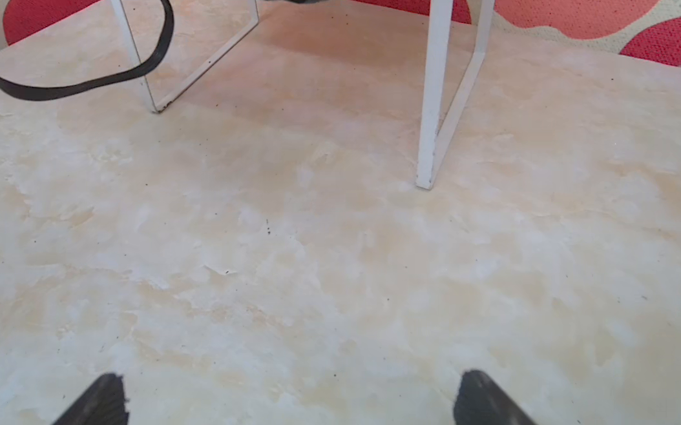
> What is the Euclidean distance between the spot at x=301, y=175 and the spot at x=550, y=141?
[1] 0.05 metres
[2] 0.10 metres
[3] 0.21 metres
[4] 0.02 metres
3
> Which one is closer to the lens, the spot at x=263, y=182 or the spot at x=638, y=283, in this image?
[1] the spot at x=638, y=283
[2] the spot at x=263, y=182
1
> Report the point-to-point distance between the spot at x=263, y=182 and the spot at x=638, y=283.
[1] 0.26 metres
[2] 0.14 metres
[3] 0.51 metres
1
> Camera-to-spot at x=495, y=181 range?
[1] 0.69 metres
[2] 0.36 metres
2
> Can you tell how far the spot at x=210, y=140 is from the camera?
[1] 0.40 metres
[2] 1.01 metres
[3] 0.63 metres
[4] 0.25 metres
1
> Not the pixel distance, the real one: how far is the spot at x=185, y=181 from the spot at x=210, y=140?
[1] 0.02 metres
[2] 0.05 metres
[3] 0.03 metres
[4] 0.01 metres
2
> Let me know the depth of the spot at x=185, y=181.
[1] 0.37 metres
[2] 0.19 metres
1
